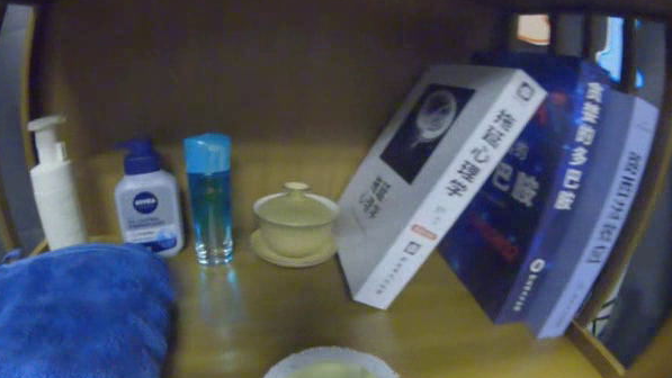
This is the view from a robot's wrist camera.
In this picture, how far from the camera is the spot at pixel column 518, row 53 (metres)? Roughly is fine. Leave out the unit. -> 0.28
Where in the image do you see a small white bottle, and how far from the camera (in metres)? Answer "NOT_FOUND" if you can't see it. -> column 146, row 206, 0.32m
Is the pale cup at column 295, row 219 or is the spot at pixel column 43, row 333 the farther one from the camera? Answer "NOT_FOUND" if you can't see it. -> pale cup at column 295, row 219
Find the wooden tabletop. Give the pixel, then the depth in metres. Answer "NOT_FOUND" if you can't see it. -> column 490, row 376, 0.22m
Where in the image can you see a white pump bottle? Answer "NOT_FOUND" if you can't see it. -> column 54, row 188
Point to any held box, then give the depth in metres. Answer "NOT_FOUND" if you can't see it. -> NOT_FOUND
